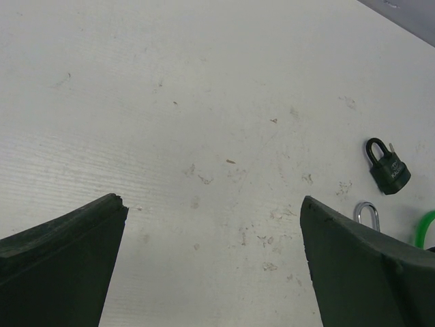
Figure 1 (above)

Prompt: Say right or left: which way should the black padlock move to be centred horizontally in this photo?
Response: left

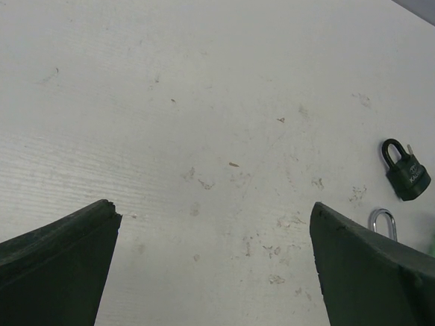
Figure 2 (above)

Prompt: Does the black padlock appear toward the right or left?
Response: right

